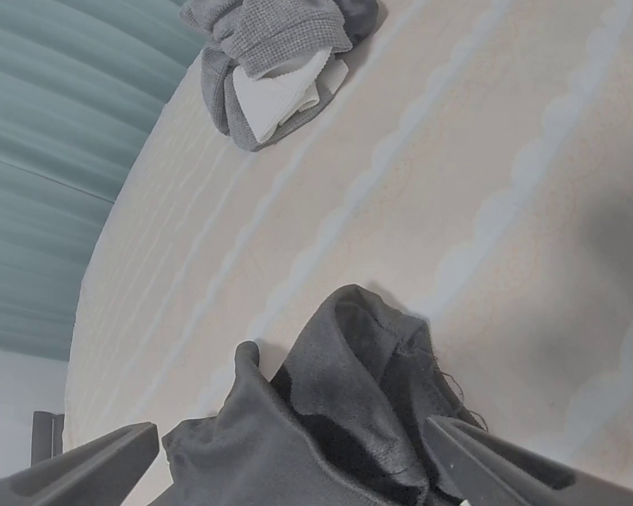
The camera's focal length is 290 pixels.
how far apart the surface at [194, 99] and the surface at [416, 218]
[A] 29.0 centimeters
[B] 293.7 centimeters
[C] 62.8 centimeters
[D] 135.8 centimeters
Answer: [C] 62.8 centimeters
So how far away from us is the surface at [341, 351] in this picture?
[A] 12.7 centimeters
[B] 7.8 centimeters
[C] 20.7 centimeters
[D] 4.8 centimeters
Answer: [A] 12.7 centimeters
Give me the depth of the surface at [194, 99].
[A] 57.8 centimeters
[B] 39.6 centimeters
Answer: [A] 57.8 centimeters
